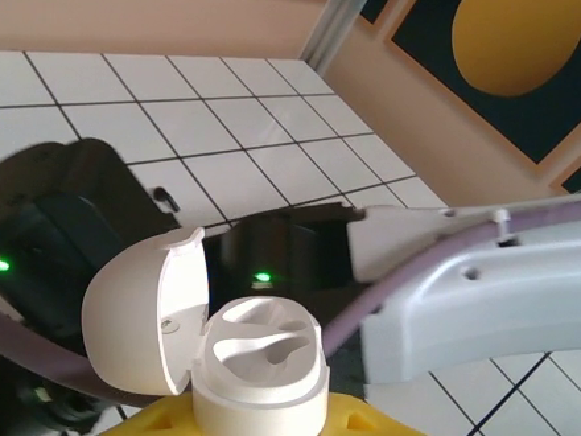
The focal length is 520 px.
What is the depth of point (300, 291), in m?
0.205
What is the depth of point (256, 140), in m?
0.681
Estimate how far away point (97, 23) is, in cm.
64.1
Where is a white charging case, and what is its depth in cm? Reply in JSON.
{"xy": [258, 394], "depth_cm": 7.5}
